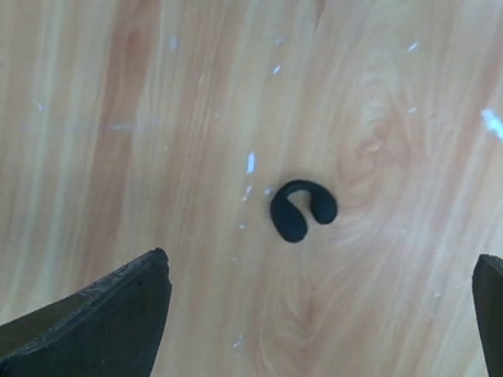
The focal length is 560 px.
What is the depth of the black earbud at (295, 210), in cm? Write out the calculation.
Physical size ~ 2.6 cm
Edges: (273, 224), (328, 191)
Size in pixels = sqrt((328 - 273)**2 + (224 - 191)**2) = 64 px
Distance = focal length * physical size / size in pixels = 560 * 2.6 / 64 = 22.8 cm
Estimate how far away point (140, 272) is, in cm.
12.3
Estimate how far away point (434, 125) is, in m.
0.227
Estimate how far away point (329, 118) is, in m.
0.223
